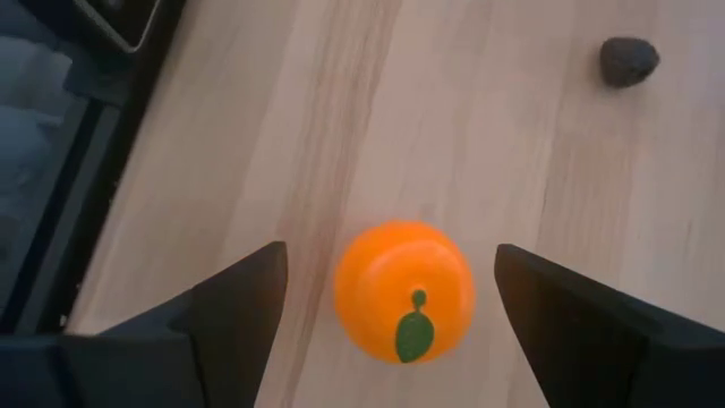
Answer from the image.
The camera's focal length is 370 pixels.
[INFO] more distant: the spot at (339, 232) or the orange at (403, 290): the spot at (339, 232)
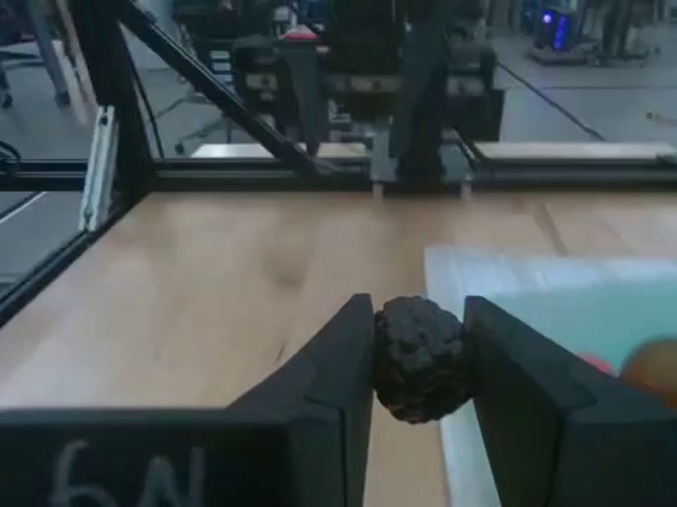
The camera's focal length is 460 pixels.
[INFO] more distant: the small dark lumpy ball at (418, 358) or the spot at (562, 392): the small dark lumpy ball at (418, 358)
